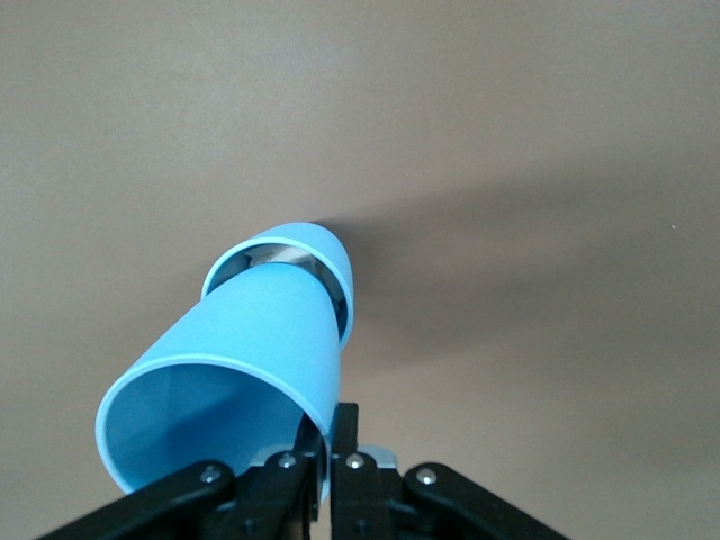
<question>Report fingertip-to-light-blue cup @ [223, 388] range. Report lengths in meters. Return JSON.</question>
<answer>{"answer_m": 0.062}</answer>
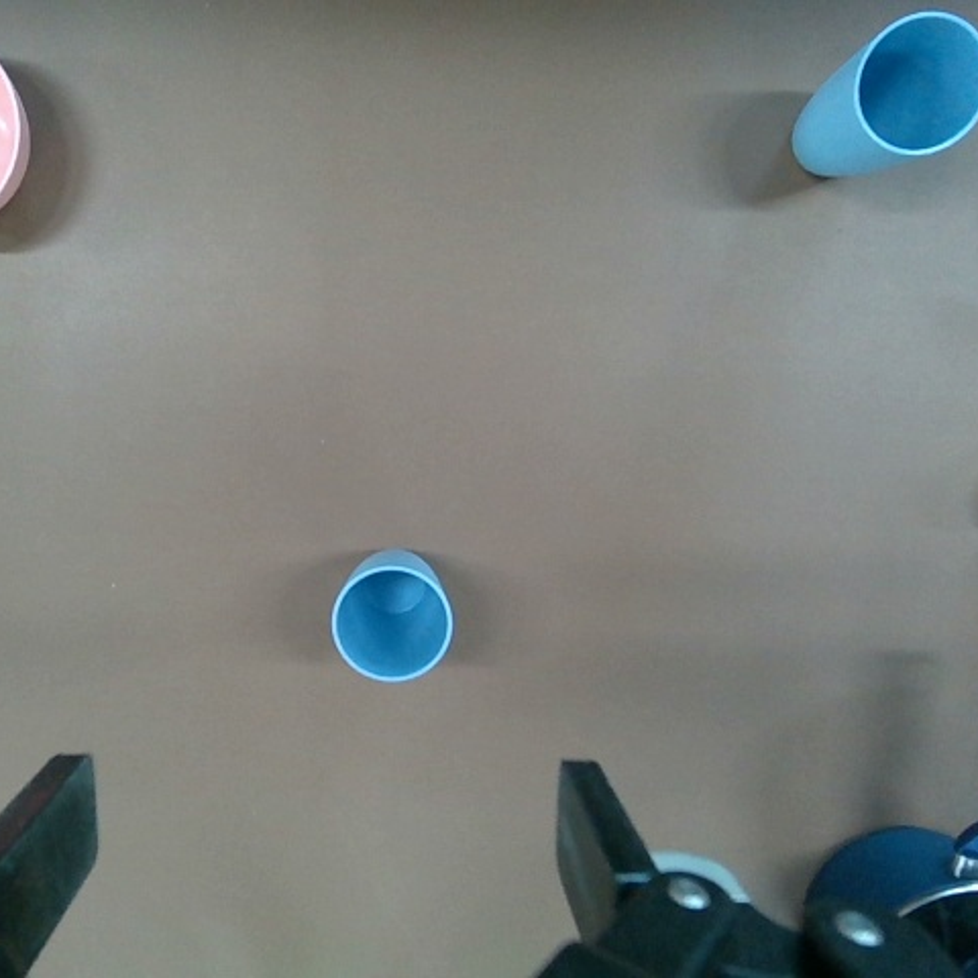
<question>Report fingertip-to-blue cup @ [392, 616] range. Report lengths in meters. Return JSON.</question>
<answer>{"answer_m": 0.441}</answer>
